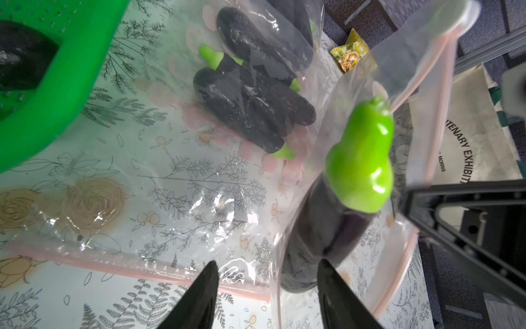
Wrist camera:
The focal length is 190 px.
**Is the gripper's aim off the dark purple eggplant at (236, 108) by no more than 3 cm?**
nope

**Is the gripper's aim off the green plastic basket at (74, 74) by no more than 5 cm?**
nope

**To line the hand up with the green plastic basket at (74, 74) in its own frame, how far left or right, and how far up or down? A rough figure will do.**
Move the gripper 10 cm left and 8 cm up.

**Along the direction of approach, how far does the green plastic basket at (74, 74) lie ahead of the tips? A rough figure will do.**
About 4 cm.

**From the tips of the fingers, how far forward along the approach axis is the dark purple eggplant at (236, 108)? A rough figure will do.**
Roughly 16 cm ahead of the tips.

